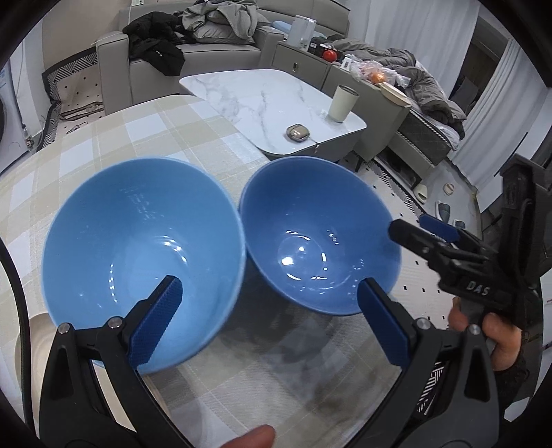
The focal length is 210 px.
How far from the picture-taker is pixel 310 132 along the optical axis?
778mm

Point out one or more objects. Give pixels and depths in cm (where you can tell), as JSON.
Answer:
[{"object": "light blue bowl", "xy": [141, 255], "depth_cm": 21.8}, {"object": "checked tablecloth", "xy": [145, 131], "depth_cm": 39.1}, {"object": "pale plate", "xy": [43, 351]}, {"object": "darker blue bowl", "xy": [321, 238], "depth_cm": 29.6}]

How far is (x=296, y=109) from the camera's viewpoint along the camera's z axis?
0.90m

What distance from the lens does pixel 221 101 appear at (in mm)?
786

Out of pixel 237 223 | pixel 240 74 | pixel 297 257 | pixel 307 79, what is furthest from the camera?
pixel 307 79

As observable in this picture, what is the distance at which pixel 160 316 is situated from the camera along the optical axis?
0.266 feet

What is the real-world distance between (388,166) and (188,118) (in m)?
2.12

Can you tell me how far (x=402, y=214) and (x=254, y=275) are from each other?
1.71m

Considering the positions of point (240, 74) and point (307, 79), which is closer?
point (240, 74)

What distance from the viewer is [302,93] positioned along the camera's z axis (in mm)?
1077

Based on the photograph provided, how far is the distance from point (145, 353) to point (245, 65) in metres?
2.38

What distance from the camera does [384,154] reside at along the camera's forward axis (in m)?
2.00

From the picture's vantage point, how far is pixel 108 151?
0.33m

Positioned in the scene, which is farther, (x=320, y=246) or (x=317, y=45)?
(x=317, y=45)

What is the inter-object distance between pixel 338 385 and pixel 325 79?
178.5cm

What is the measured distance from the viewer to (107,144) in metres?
0.34

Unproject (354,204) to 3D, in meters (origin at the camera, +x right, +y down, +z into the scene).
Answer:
(0.121, -0.024, 0.279)

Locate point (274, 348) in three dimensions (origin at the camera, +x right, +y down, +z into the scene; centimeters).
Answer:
(0.7, 15.9, 23.0)
